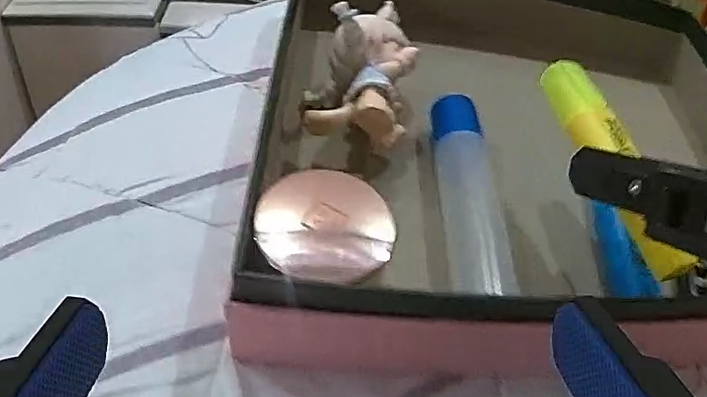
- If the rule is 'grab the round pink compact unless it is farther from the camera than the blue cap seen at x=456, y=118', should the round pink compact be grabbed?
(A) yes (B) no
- A
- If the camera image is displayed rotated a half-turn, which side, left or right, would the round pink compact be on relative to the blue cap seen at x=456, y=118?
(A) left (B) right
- B
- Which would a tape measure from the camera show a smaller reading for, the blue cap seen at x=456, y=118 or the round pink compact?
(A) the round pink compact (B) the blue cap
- A
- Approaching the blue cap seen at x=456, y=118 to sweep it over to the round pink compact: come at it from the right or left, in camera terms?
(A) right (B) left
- A
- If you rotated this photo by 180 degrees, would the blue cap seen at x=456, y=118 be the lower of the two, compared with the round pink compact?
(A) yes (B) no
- A
